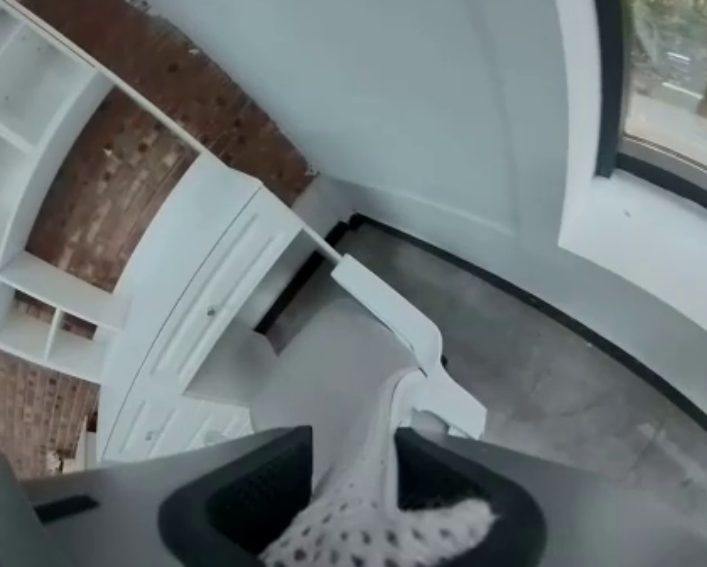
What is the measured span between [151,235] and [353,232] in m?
0.973

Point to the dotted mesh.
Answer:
(351, 552)

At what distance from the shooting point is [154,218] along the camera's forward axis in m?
0.836

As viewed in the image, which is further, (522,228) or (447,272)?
(447,272)

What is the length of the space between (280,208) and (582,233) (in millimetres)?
661

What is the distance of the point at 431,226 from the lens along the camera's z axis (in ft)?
2.884

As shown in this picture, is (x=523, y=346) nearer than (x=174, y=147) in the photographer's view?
Yes

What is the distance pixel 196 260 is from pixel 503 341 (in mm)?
900

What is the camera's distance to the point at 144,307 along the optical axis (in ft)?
2.124

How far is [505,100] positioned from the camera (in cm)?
30.2

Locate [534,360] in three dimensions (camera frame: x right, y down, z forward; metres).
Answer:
(0.560, 0.228, 0.670)

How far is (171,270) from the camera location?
2.002 ft

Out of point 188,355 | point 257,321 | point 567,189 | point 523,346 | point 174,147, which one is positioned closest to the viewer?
point 567,189

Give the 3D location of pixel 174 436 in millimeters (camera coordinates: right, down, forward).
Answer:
(-589, 486, 648)

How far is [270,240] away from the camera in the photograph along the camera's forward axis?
23.08 inches

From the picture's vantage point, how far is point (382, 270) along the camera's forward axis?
1177 mm

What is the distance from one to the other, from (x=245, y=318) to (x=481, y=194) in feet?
4.055

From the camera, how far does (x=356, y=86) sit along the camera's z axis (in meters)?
0.504
